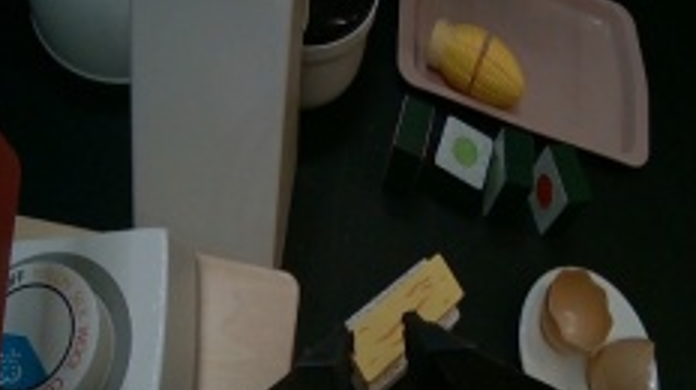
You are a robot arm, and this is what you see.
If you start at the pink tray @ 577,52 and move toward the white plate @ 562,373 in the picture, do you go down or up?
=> Down.
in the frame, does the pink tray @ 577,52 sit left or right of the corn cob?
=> Right.
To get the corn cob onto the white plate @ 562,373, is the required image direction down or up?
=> Down.
